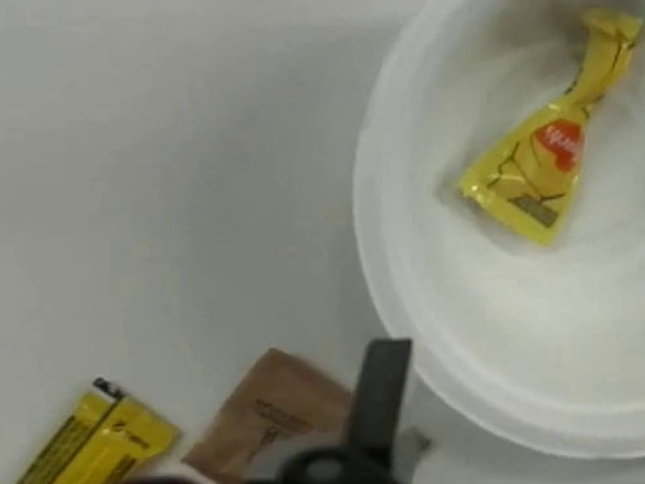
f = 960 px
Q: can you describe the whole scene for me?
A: a camera looks down at a pale grey-white surface with a round white bowl on the right holding a shiny yellow package with a red patch. along the bottom there's a yellow package on the left and a brown paper-like packet next to it. part of a dark gripper reaches in from the bottom edge.
Q: Taking pixel (369,414) as the closer one, how much farther is pixel (224,415)? (Unit: centimeters)
A: 18.3 centimetres.
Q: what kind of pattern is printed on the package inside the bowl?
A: it has dark angular lines like a honeycomb on yellow, plus a red patch with white lettering.
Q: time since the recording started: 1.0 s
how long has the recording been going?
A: 1.0 s
Q: From where this photo was taken, how far away is pixel (644,374)? (Unit: centimeters)
A: 28.4 centimetres.
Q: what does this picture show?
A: a white bowl with a yellow package in it sits on a pale surface, with a brown packet and another yellow package near a dark gripper.
Q: Give me the depth of the yellow sauce package at (551,149). (Unit: centimeters)
A: 28.9 centimetres.
